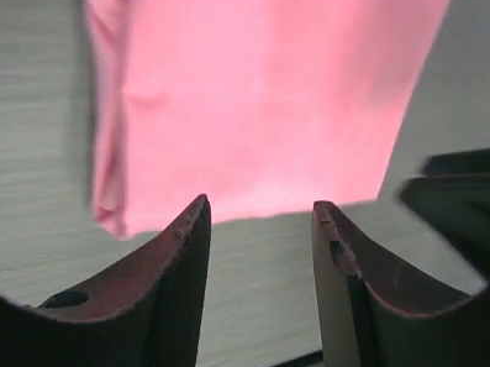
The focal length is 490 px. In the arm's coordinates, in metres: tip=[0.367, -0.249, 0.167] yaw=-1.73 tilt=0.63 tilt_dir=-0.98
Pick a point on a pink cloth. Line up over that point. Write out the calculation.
Pink cloth: pixel (264, 9)
Where the gripper would land: (139, 70)
Gap right in the picture ≈ 0.078 m
Gap up in the picture ≈ 0.027 m
Picture right, in the arm's axes = (cos(yaw), sin(yaw)) = (cos(-1.73), sin(-1.73)) = (-0.159, -0.987)
Picture up, in the arm's axes = (-sin(yaw), cos(yaw)) = (0.987, -0.159)
Move = gap right * picture right + gap up * picture up = 0.078 * (-0.159, -0.987) + 0.027 * (0.987, -0.159) = (0.014, -0.081) m
New position = tip + move = (0.367, -0.249) + (0.014, -0.081) = (0.381, -0.330) m
Length of the move = sqrt(0.014^2 + (-0.081)^2) = 0.082 m
Lined up before moving (within 0.02 m)? 0.082 >= 0.02, so no
